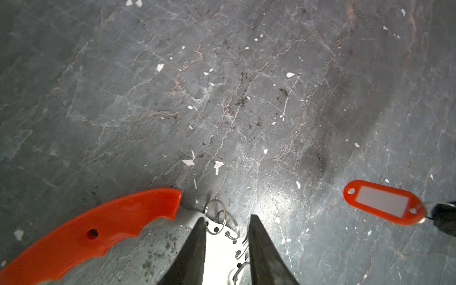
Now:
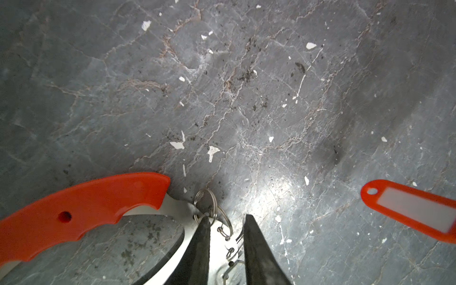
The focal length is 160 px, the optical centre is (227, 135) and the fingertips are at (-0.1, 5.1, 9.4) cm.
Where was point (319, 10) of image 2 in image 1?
[294, 47]
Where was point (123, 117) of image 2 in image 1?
[142, 142]
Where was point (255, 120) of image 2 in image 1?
[251, 136]
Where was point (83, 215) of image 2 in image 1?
[107, 231]
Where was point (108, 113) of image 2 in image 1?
[130, 139]
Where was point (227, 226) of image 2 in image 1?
[234, 230]
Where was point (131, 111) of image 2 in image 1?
[149, 136]
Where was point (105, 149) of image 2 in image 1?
[127, 170]
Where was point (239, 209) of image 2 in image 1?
[243, 214]
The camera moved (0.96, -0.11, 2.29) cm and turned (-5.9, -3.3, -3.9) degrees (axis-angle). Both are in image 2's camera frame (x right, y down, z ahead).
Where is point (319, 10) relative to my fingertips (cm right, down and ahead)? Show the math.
Same point in image 1: (294, 47)
Lens distortion: small
Without the rotation = (294, 47) rotated by (5.9, 3.3, 3.9) degrees = (317, 27)
Parallax in y = 27 - 10 = 17 px
Pixels from centre = 27 - 135 = -108 px
Depth = (focal length * move down - pixels from centre * move ahead) / parallax = (160 * (-0.11) - (-108) * 2.29) / 17 = (-17.6 - (-247.32)) / 17 = 229.72 / 17 = 13.5 cm
Right of the camera ≈ 7.8 cm
Down from the camera ≈ -9.9 cm
Offset = (right, down, depth) - fingertips = (7.8, -9.9, 13.5) - (-0.1, 5.1, 9.4) = (7.9, -15.0, 4.1) cm
Is that point where the fingertips would close? no
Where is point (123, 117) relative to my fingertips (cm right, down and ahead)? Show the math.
Same point in image 1: (142, 142)
Lens distortion: small
Without the rotation = (142, 142) rotated by (5.9, 3.3, 3.9) degrees = (154, 120)
Parallax in x = 154 - 123 = 31 px
Pixels from centre = 154 - 227 = -73 px
Depth = (focal length * move right - pixels from centre * move ahead) / parallax = (160 * 0.96 - (-73) * 2.29) / 31 = (153.6 - (-167.17)) / 31 = 320.77 / 31 = 10.3 cm
Right of the camera = (x - centre x) * depth / focal length = (123 - 227) * 10.3 / 160 = -6.7 cm
Down from the camera = (y - centre y) * depth / focal length = (117 - 135) * 10.3 / 160 = -1.2 cm
Offset = (right, down, depth) - fingertips = (-6.7, -1.2, 10.3) - (-0.1, 5.1, 9.4) = (-6.6, -6.3, 0.9) cm
Is that point where the fingertips would close? no
